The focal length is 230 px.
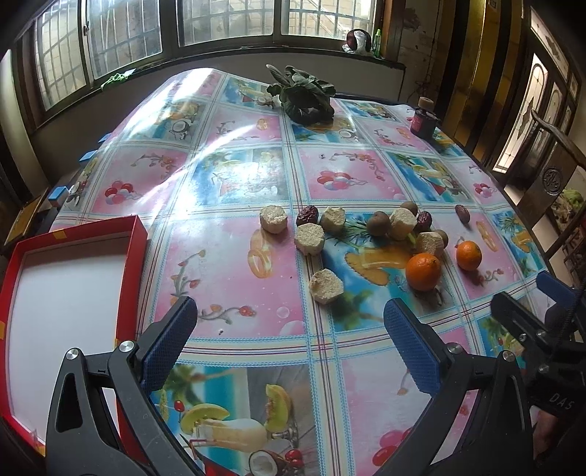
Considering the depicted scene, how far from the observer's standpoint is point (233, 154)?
1.034 feet

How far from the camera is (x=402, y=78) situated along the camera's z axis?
1.043 meters

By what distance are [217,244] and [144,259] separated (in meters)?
0.082

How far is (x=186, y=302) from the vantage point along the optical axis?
0.340ft

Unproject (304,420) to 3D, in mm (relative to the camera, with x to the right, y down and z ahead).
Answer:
(10, 125, 118)

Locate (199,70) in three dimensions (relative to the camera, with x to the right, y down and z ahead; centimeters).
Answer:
(-22.5, -41.9, 41.1)

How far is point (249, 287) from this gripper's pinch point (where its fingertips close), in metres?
0.064

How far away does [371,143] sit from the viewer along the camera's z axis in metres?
0.357

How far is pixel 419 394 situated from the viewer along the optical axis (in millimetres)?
124

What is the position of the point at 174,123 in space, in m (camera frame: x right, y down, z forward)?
(-0.204, -0.203, 0.322)

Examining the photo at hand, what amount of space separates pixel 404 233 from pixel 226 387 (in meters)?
0.213

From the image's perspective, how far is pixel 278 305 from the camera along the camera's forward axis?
0.175 meters

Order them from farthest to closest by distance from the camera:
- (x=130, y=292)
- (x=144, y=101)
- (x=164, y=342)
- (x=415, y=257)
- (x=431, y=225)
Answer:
(x=144, y=101)
(x=431, y=225)
(x=415, y=257)
(x=130, y=292)
(x=164, y=342)

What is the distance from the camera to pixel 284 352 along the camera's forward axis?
0.497ft

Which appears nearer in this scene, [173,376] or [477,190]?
[173,376]

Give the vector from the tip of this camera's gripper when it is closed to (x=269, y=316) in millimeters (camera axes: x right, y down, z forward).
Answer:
(-16, 26, 39)

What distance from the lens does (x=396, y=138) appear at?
15.40 inches

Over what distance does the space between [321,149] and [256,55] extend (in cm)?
104.4

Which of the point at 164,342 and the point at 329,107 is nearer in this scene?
the point at 164,342

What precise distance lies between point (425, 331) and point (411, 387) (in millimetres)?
101

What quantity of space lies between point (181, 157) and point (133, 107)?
3.923 feet

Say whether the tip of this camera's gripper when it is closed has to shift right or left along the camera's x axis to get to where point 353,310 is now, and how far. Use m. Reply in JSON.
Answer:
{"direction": "right", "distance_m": 0.053}

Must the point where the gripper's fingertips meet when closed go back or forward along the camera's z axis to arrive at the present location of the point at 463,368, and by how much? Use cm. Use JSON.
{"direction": "back", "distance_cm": 8.0}

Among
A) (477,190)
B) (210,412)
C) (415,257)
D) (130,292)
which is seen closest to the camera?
(210,412)

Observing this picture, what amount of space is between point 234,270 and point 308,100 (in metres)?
0.359

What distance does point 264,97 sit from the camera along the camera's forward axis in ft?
1.480

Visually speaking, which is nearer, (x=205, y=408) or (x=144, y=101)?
(x=205, y=408)
